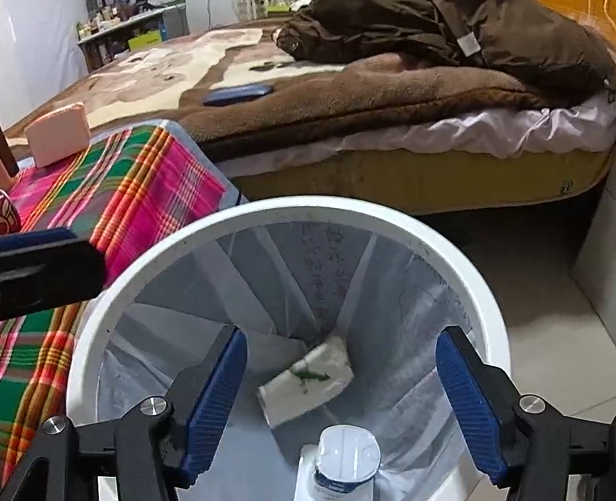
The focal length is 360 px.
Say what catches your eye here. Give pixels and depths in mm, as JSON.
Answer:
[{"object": "small white yogurt cup", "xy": [344, 466], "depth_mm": 210}, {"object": "plaid-covered table", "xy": [123, 188], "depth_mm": 326}, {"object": "crumpled paper carton", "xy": [305, 381], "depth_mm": 282}, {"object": "pink box", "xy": [58, 132], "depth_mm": 404}]

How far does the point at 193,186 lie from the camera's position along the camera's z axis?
0.438 metres

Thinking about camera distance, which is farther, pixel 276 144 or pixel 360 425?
pixel 276 144

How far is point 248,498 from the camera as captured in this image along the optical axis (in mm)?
209

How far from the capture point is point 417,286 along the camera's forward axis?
222mm

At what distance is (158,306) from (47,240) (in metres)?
0.113

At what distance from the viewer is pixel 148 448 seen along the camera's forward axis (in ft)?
0.211

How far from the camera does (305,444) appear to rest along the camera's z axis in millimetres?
271

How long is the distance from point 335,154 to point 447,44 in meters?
0.406

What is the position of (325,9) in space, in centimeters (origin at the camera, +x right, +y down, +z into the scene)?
(3.0, -56.8, 72.2)

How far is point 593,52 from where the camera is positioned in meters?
0.438

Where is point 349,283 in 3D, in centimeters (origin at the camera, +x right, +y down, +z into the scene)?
(3.2, 2.6, 27.8)

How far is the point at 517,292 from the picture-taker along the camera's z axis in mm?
754

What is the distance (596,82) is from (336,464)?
717 millimetres

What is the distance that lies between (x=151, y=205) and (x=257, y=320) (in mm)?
163

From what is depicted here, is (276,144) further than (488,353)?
Yes

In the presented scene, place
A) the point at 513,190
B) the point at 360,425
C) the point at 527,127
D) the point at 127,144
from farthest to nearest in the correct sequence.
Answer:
the point at 513,190, the point at 527,127, the point at 127,144, the point at 360,425

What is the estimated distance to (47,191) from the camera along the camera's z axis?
1.208 feet
